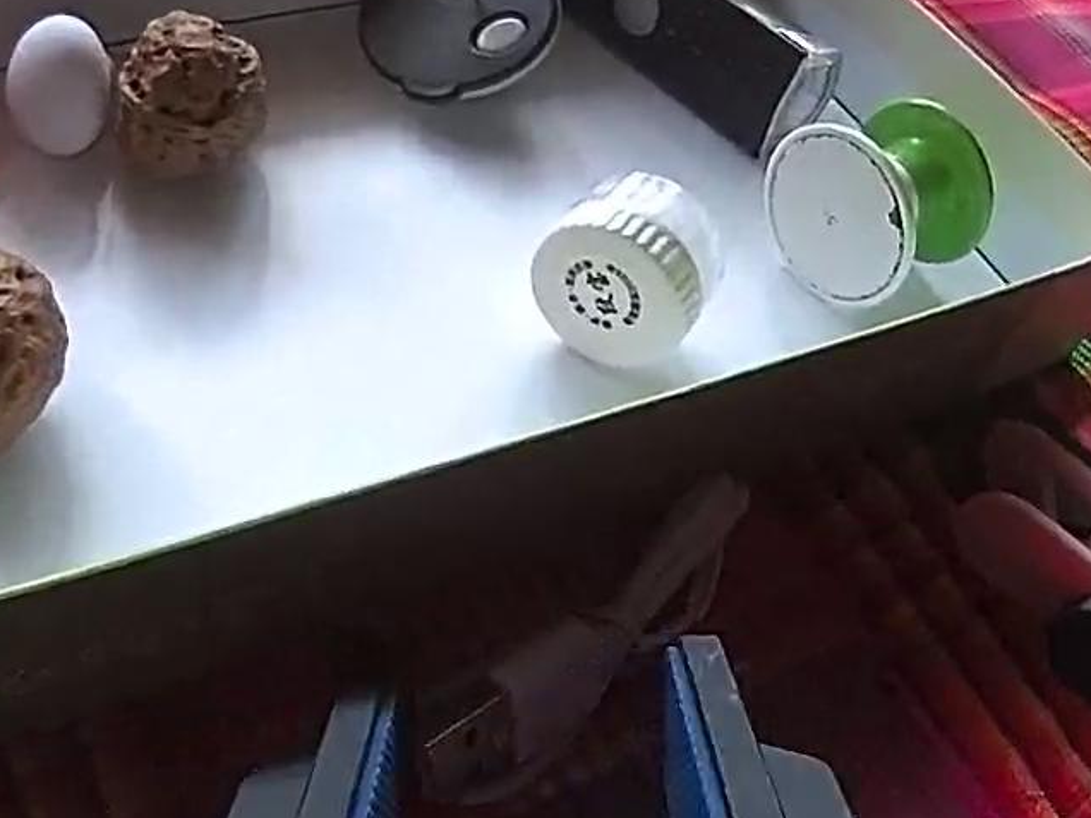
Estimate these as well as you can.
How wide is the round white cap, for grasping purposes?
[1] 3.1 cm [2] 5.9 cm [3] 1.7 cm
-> 1
